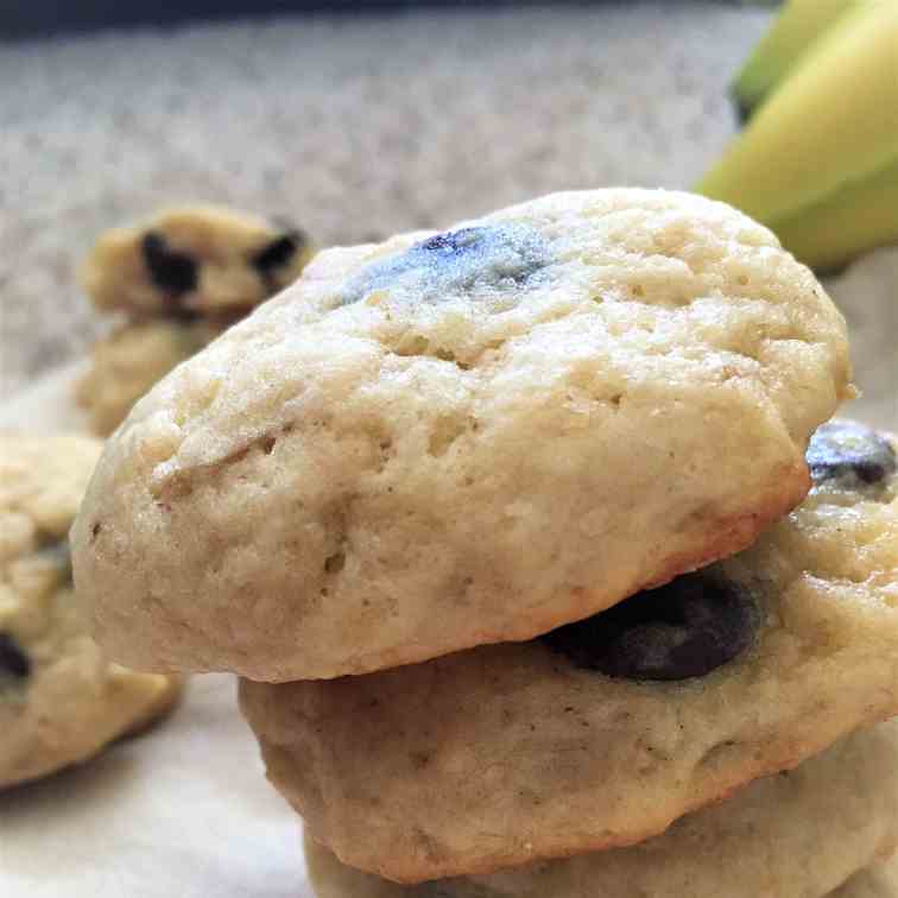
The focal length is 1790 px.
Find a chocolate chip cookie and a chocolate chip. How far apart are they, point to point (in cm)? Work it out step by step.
Chocolate chip cookie: pixel (466, 440), depth ≈ 13.3 cm
Chocolate chip: pixel (664, 632), depth ≈ 14.3 cm
Gap in the image plane ≈ 2.2 cm
Depth gap = 14.3 - 13.3 = 1.0 cm
Straight-line distance = √(gap in the image plane² + depth gap²) = √(2.2² + 1.0²) = 2.4 cm
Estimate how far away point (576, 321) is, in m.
0.14
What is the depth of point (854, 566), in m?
0.15
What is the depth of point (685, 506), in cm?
13.0
